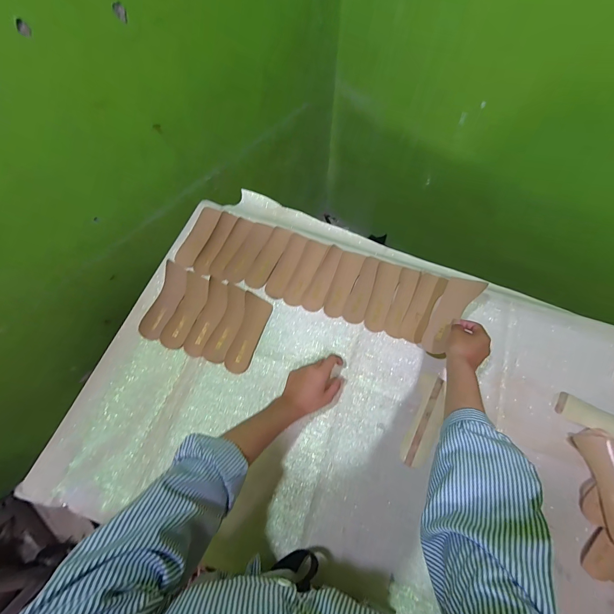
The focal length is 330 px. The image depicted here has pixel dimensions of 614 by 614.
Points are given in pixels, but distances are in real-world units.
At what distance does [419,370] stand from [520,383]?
18.0 cm

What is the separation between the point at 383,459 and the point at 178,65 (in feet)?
2.75

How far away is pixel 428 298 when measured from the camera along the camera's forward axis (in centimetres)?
64.3

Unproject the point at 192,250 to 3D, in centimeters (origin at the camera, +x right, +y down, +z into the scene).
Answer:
(-23.2, -11.3, 66.9)

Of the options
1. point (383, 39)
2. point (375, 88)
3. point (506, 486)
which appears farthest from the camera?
point (375, 88)

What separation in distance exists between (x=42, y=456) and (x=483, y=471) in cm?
64.3

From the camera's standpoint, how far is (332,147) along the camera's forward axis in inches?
49.09

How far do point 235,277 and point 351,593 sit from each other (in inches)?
21.40

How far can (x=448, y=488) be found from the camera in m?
0.35

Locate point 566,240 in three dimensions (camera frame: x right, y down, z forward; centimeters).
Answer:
(72.1, -18.6, 92.1)

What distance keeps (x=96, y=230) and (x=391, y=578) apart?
88.5 cm

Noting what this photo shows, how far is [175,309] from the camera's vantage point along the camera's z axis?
0.63 m

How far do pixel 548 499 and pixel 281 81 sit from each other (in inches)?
42.33

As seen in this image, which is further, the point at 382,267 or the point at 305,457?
the point at 382,267

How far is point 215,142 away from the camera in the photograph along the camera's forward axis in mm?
852

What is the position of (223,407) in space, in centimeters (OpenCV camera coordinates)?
(-14.3, 17.4, 57.1)

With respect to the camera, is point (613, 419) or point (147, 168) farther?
point (147, 168)

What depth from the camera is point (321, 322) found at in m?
0.63

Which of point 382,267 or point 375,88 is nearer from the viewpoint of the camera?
point 382,267

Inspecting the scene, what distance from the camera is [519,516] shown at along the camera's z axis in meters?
0.30

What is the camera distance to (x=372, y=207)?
1.39 m

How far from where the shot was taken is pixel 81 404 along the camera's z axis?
1.849 ft

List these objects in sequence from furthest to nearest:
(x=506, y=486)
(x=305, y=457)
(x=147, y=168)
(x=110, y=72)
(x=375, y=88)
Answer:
(x=375, y=88)
(x=147, y=168)
(x=110, y=72)
(x=305, y=457)
(x=506, y=486)
